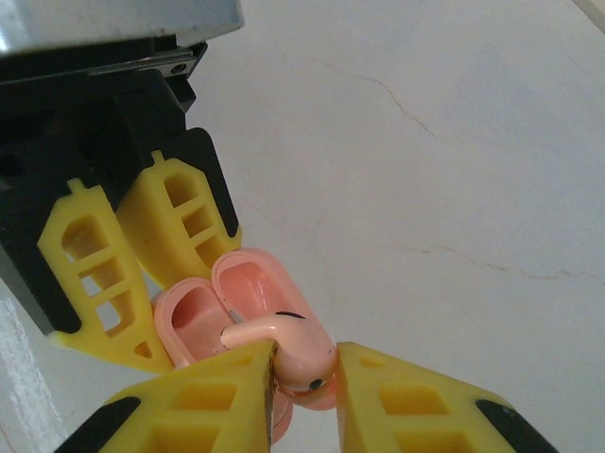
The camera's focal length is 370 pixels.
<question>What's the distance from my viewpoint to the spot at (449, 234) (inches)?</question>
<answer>That's 11.4 in.</answer>
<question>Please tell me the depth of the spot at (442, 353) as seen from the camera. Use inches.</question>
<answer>The depth is 10.1 in.</answer>
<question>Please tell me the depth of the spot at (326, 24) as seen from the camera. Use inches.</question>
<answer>It's 13.7 in away.</answer>
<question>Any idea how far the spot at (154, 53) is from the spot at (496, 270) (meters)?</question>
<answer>roughly 0.275 m</answer>
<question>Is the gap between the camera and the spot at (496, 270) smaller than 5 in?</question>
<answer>No.</answer>
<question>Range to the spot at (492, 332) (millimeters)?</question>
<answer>267 mm from the camera.</answer>
